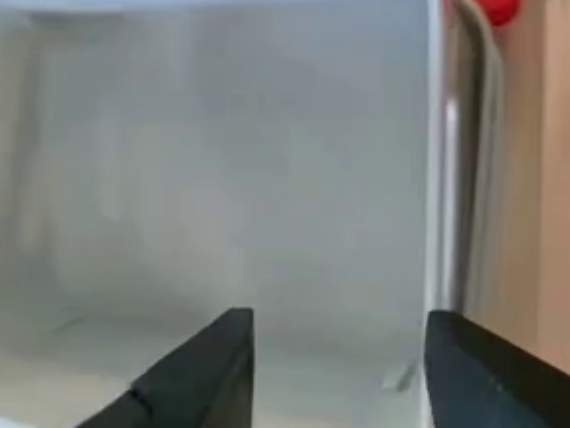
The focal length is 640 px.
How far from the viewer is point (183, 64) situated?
0.799 ft

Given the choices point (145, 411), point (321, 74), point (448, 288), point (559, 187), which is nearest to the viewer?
point (145, 411)

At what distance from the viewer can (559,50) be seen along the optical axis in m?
0.419

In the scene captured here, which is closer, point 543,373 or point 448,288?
point 543,373

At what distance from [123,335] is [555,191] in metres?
0.285

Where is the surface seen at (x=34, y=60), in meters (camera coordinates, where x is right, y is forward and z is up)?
(-0.103, 0.265, 0.063)

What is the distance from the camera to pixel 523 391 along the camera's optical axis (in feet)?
0.244

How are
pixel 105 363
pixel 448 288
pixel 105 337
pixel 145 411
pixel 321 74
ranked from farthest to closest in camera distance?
pixel 105 337 → pixel 105 363 → pixel 321 74 → pixel 448 288 → pixel 145 411

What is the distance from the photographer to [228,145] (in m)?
0.243

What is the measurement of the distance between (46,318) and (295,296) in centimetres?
11.2

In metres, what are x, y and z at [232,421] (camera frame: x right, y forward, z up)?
(-0.007, 0.081, -0.026)

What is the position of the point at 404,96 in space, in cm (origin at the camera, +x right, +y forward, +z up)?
(3.9, 20.7, 3.8)

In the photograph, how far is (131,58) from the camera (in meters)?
0.252

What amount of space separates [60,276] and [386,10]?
179mm

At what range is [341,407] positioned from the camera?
20.0 centimetres

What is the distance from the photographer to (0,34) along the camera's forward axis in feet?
0.826

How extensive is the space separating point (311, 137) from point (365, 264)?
4.8 cm

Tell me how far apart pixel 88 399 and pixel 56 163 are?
11.0 centimetres

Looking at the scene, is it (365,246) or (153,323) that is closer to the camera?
(365,246)

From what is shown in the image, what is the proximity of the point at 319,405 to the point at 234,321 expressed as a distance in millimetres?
114

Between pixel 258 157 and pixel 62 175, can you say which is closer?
pixel 258 157

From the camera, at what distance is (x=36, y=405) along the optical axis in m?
0.212

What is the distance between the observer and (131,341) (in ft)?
0.852
